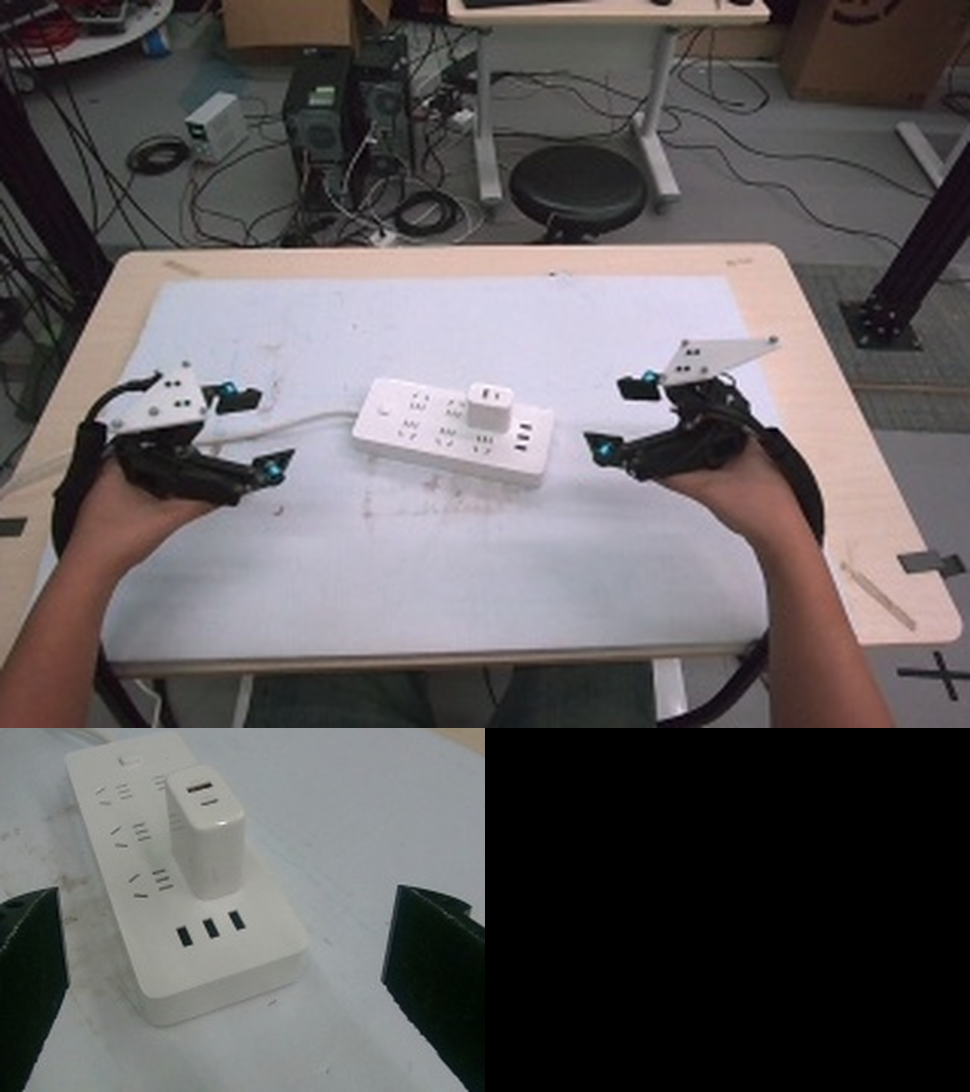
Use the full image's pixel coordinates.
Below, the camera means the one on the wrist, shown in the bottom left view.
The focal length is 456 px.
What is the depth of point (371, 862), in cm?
29.1
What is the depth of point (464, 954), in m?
0.085
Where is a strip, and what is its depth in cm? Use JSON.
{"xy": [187, 890], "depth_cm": 24.3}
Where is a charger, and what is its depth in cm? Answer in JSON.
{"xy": [203, 833], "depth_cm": 20.1}
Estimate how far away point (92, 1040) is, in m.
0.226
